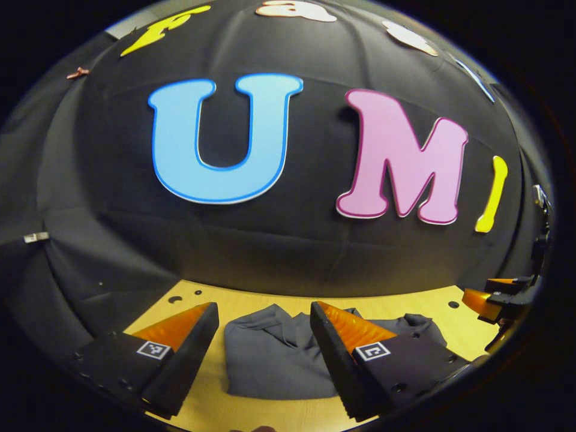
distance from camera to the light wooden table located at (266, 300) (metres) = 0.53
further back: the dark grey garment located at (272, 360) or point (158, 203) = point (158, 203)
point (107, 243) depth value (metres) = 0.41
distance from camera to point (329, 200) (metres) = 0.37
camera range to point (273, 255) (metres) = 0.44
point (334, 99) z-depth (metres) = 0.30
